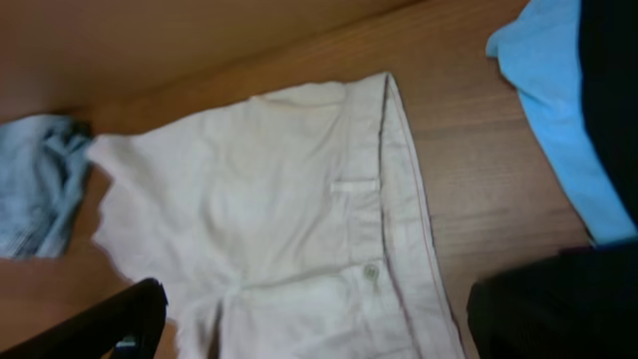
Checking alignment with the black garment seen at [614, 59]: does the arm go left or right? Right.
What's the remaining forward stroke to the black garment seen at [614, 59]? That'd be 232 mm.
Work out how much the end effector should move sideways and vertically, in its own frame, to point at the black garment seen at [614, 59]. The gripper should go 262 mm right and 49 mm up.
